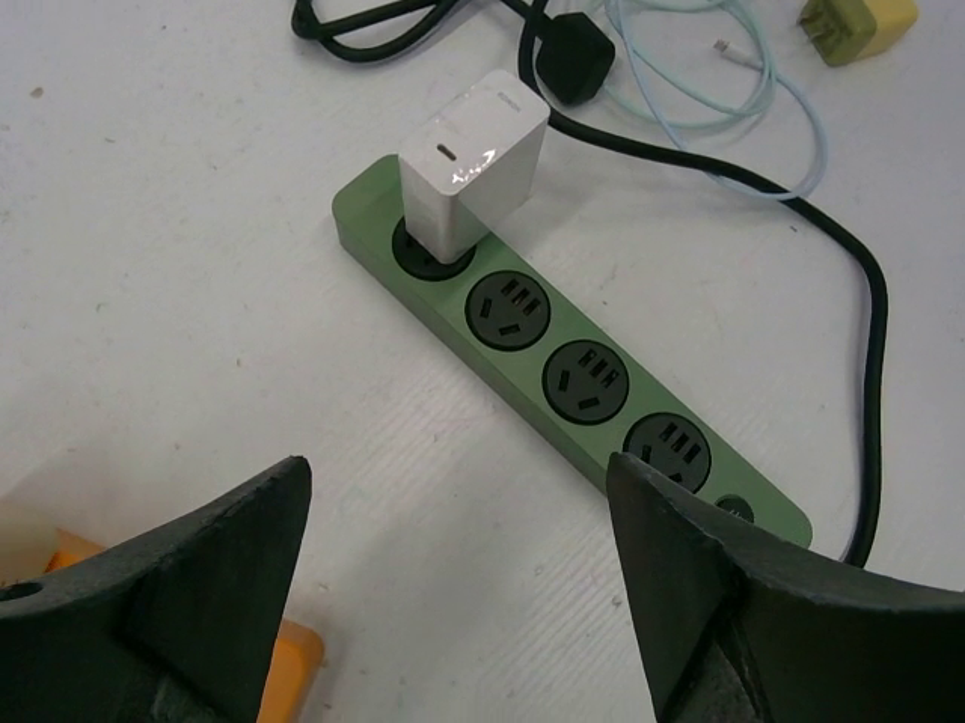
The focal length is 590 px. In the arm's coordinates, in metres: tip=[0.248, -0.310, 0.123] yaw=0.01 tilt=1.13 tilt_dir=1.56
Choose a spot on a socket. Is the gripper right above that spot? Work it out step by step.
Socket: at (367, 207)
Spot straight below the gripper: (458, 497)
Offset right in the picture ≈ -0.042 m
Offset up in the picture ≈ 0.123 m
Picture right, in the arm's axes = (cos(yaw), sin(yaw)) = (cos(0.01), sin(0.01)) = (1.000, 0.010)
Picture up, in the arm's axes = (-sin(yaw), cos(yaw)) = (-0.010, 1.000)
Move = offset right · picture right + offset up · picture up = -0.042 · (1.000, 0.010) + 0.123 · (-0.010, 1.000) = (-0.043, 0.123) m
New position = tip + move = (0.248, -0.310) + (-0.043, 0.123) = (0.205, -0.187) m
Distance to move = √((-0.043)² + 0.123²) = 0.130 m
Lined up (within 0.02 m)? 0.130 ≥ 0.02, so no
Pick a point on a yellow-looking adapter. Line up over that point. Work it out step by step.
Yellow-looking adapter: at (849, 30)
Spot straight below the gripper: (458, 497)
Offset right in the picture ≈ 0.213 m
Offset up in the picture ≈ 0.250 m
Picture right, in the arm's axes = (cos(yaw), sin(yaw)) = (cos(0.01), sin(0.01)) = (1.000, 0.010)
Picture up, in the arm's axes = (-sin(yaw), cos(yaw)) = (-0.010, 1.000)
Move = offset right · picture right + offset up · picture up = 0.213 · (1.000, 0.010) + 0.250 · (-0.010, 1.000) = (0.210, 0.252) m
New position = tip + move = (0.248, -0.310) + (0.210, 0.252) = (0.458, -0.058) m
Distance to move = √(0.210² + 0.252²) = 0.328 m
Lined up before moving (within 0.02 m)? 0.328 ≥ 0.02, so no
